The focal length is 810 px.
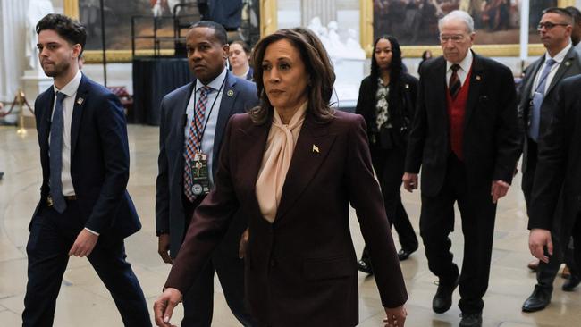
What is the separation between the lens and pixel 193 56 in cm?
389

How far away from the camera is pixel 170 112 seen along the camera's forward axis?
13.0ft

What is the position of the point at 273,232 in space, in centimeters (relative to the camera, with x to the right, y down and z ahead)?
(-6, 23, 268)

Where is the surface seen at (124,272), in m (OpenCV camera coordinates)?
(-0.83, 0.54, 4.05)

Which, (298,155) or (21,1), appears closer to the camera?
(298,155)

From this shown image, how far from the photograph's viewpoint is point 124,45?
23.0 metres

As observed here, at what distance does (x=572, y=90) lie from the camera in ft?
11.5

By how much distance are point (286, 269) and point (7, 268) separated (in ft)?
14.3

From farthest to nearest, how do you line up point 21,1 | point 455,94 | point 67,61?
1. point 21,1
2. point 455,94
3. point 67,61

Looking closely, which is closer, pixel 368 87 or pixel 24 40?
pixel 368 87

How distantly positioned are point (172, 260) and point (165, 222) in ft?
0.65

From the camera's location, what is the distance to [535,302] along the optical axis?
5285 mm

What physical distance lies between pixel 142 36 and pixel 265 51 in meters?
20.8

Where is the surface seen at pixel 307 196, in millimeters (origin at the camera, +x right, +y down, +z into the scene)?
(56, 105, 2615)

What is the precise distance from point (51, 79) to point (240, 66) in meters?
14.4

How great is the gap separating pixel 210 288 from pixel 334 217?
4.64 feet

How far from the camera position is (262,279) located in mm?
2748

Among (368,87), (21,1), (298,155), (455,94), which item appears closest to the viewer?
(298,155)

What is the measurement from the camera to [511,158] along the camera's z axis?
4785mm

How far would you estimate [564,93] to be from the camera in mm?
3549

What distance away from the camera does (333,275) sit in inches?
105

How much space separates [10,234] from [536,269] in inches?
187
